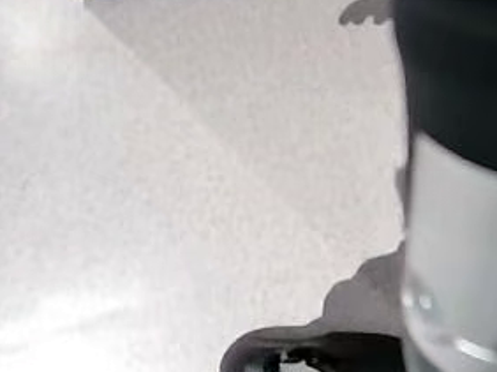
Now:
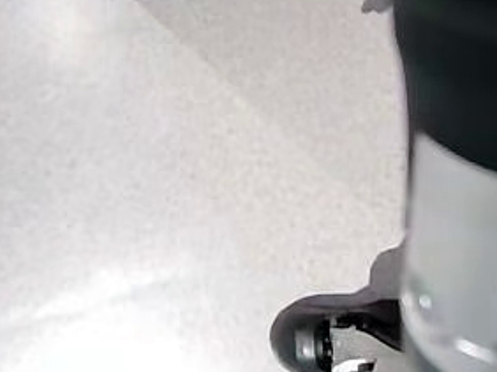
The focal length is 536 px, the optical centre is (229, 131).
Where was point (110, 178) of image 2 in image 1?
[62, 202]
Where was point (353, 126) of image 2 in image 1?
[311, 155]
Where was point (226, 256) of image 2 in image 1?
[179, 285]
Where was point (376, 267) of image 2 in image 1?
[329, 298]
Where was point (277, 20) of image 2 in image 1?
[240, 45]
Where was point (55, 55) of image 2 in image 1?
[11, 72]
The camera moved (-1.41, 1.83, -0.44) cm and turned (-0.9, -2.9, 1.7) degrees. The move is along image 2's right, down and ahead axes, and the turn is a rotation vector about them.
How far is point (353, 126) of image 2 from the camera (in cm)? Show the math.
In image 1: (311, 155)
Lens distortion: small
With the camera's turn undone = (311, 155) rotated by (0.9, 2.9, -1.7) degrees = (340, 144)
Parallax in y = 144 - 126 = 18 px
Pixels from centre = 144 - 131 = 13 px
Depth = (focal length × move down - pixels from centre × move ahead) / parallax = (536 × 1.83 - 13 × (-0.44)) / 18 = (980.88 - (-5.72)) / 18 = 986.6 / 18 = 54.8 cm
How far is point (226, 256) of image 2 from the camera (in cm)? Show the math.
In image 1: (179, 285)
Lens distortion: small
With the camera's turn undone = (179, 285) rotated by (0.9, 2.9, -1.7) degrees = (211, 276)
Parallax in y = 276 - 256 = 20 px
Pixels from centre = 276 - 131 = 145 px
Depth = (focal length × move down - pixels from centre × move ahead) / parallax = (536 × 1.83 - 145 × (-0.44)) / 20 = (980.88 - (-63.8)) / 20 = 1044.68 / 20 = 52.2 cm
